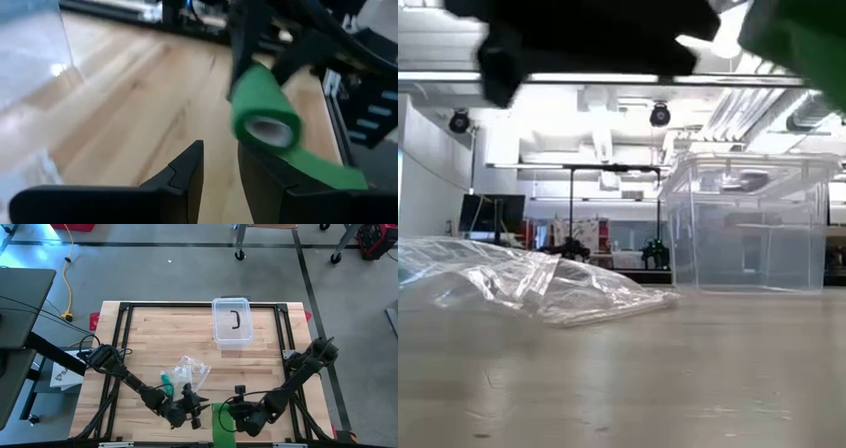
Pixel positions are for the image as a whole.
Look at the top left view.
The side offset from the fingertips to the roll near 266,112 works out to 2.5 centimetres to the right.
